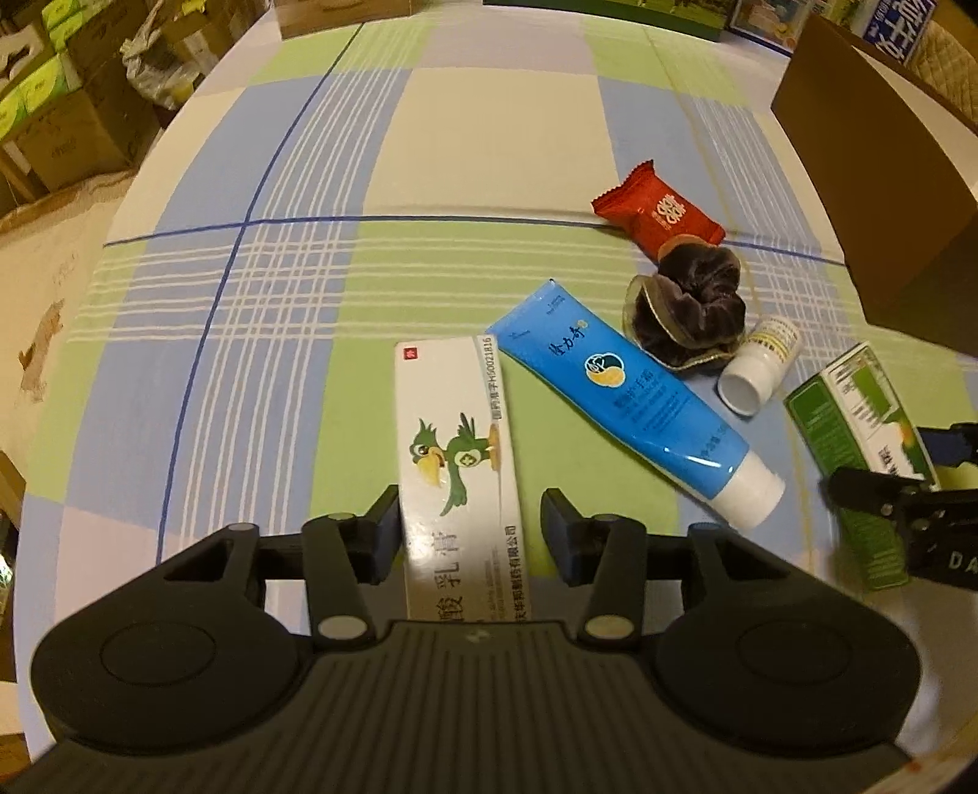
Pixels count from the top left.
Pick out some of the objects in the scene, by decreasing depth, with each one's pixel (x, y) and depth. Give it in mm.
1. red candy wrapper: [652, 213], 207 mm
2. blue tube: [636, 400], 178 mm
3. brown velvet scrunchie: [691, 313], 169 mm
4. white pill bottle: [758, 367], 168 mm
5. green and white box: [465, 556], 136 mm

